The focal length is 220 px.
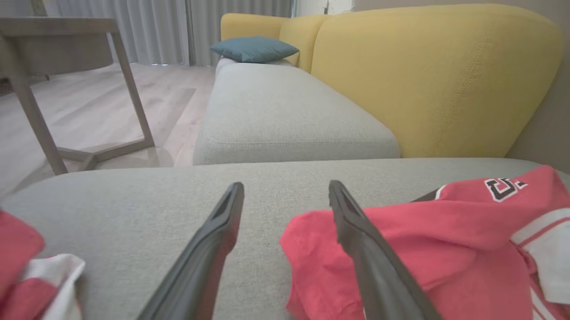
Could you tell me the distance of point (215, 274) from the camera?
7.0cm

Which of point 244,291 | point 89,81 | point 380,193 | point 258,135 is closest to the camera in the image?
point 244,291

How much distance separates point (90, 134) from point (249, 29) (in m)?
1.945

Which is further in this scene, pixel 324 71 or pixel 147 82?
pixel 147 82

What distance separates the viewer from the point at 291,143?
1.724 ft

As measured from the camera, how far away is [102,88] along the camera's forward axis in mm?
1928

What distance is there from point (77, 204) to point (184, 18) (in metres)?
3.533

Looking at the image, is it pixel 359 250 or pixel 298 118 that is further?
pixel 298 118

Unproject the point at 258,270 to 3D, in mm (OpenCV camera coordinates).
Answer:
(-23, 90, 192)

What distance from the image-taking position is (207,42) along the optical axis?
3.094 m

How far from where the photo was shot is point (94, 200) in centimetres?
26.1

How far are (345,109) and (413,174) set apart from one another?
1.320 ft

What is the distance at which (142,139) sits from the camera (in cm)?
107.5

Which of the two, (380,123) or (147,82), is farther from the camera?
(147,82)

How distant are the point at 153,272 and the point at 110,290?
3.3 cm

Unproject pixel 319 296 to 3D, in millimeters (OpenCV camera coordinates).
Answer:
(25, 95, 159)

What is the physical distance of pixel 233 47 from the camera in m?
1.447

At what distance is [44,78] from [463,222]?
129.99 inches

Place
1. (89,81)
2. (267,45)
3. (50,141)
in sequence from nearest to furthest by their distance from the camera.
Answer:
(50,141) → (267,45) → (89,81)

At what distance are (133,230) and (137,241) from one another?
0.67 inches

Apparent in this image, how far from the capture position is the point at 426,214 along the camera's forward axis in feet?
0.511

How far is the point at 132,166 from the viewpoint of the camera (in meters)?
0.952

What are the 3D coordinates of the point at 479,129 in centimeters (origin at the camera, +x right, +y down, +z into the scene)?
(49.3, -10.1, 53.4)
